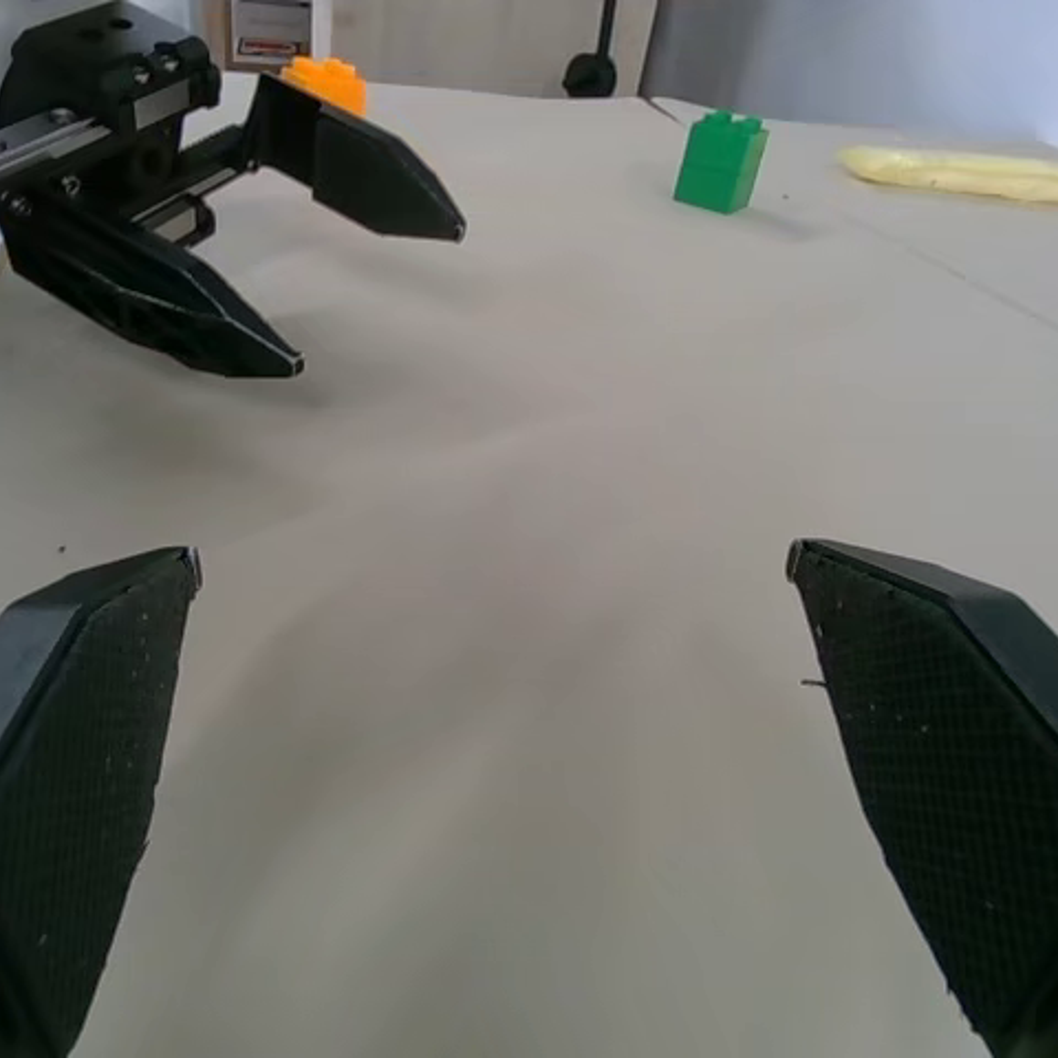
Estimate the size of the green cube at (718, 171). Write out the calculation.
Real span ≈ 4.7 cm
Edge pixels: (709, 210), (733, 114)
Span in pixels = sqrt((733 - 709)^2 + (210 - 114)^2) = 99 px
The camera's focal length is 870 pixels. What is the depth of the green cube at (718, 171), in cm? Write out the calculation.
Distance = focal length * real span / span in pixels = 870 * 4.7 / 99 = 41.3 cm
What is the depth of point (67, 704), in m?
0.068
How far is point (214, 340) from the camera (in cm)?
20.3
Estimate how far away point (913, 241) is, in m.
0.434
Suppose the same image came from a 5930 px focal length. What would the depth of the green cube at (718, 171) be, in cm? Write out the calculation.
Distance = focal length * real span / span in pixels = 5930 * 4.7 / 99 = 281.5 cm
